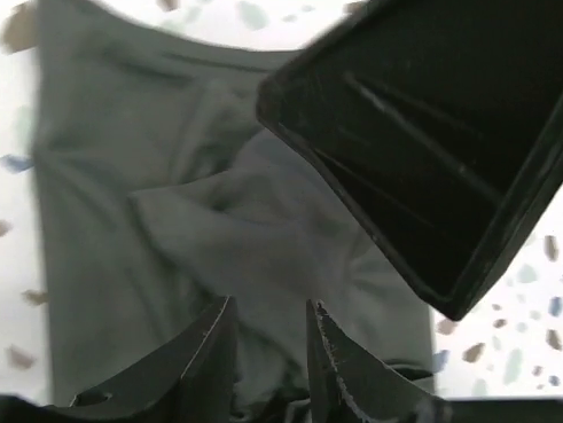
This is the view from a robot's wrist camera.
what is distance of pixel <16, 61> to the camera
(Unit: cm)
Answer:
About 21.4 cm
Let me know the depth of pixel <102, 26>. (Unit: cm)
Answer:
About 21.1 cm
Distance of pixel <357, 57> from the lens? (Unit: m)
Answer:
About 0.097 m
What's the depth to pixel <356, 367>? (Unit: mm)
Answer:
About 87 mm
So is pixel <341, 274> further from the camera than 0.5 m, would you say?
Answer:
Nope
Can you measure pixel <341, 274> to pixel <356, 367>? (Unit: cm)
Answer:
About 17.3 cm
